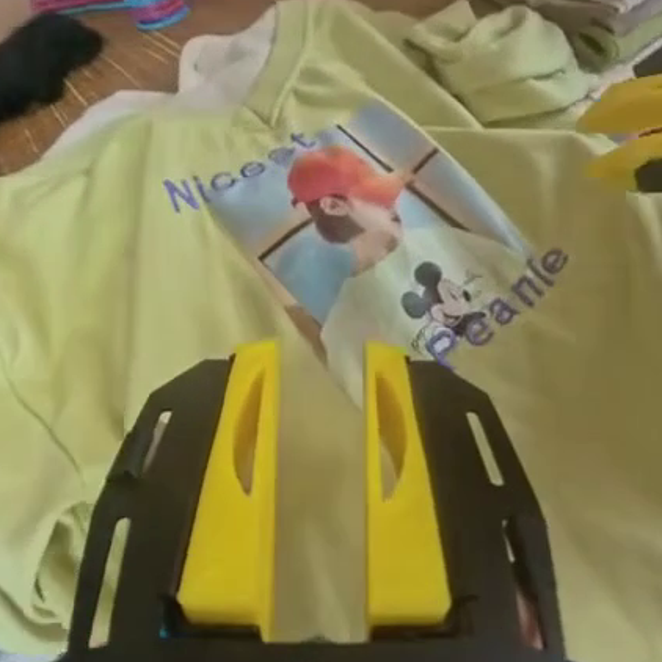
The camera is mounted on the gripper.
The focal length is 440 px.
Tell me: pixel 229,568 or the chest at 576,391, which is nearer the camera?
Pixel 229,568.
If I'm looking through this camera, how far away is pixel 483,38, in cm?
31.3 cm.
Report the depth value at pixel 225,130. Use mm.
311 mm.
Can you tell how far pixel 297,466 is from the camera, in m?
0.204 m.
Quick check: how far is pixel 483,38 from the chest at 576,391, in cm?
29.4 cm.
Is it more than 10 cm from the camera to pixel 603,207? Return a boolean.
True
